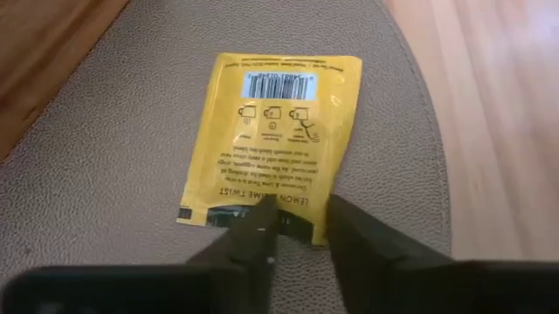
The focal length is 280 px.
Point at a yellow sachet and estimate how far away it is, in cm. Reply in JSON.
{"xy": [274, 132], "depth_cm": 11.2}
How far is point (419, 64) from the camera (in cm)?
12.7
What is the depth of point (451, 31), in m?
0.131
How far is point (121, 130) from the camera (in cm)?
11.8
